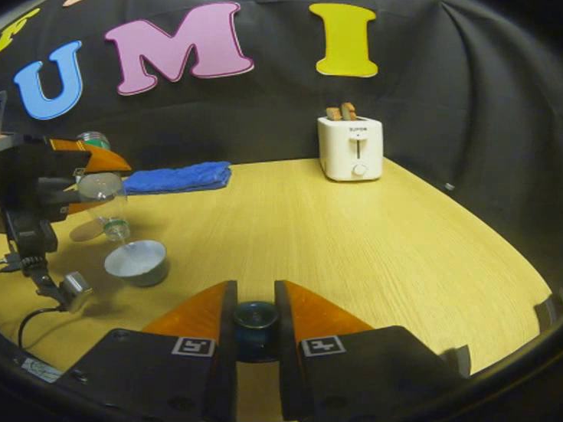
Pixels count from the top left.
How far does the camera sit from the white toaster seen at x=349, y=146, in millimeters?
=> Looks like 426 mm.
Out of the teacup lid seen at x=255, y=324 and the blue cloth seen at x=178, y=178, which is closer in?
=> I'd say the teacup lid.
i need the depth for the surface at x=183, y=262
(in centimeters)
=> Estimated at 27.8 cm.
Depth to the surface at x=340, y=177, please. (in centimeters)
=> 47.0 cm or so.
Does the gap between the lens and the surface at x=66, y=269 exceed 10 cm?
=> yes
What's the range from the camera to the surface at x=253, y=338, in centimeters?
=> 9.7 cm, roughly.
